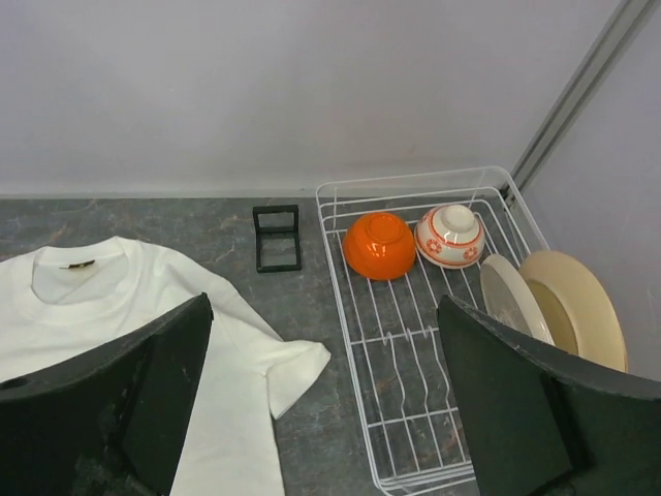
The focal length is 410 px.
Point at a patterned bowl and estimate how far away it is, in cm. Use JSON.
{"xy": [451, 235], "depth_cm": 60.9}
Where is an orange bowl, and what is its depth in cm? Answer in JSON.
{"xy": [379, 245], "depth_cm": 58.9}
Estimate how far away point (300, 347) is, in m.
0.550
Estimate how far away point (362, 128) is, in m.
0.646
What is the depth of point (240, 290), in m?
0.617
